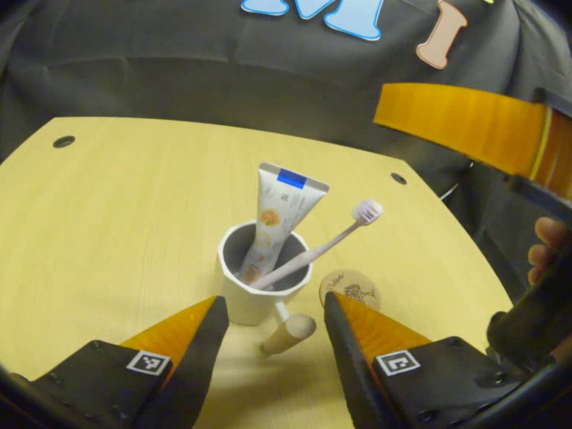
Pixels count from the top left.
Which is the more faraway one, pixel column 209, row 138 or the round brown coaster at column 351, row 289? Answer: My answer is pixel column 209, row 138.
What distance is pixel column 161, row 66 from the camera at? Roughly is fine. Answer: Somewhere near 46 centimetres.
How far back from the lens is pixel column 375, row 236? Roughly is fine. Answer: That's 45 centimetres.
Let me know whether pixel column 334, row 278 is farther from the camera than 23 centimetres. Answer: yep
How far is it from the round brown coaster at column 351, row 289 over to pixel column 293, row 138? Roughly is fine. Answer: The distance is about 51 centimetres.
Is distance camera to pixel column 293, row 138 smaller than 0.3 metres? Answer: nope
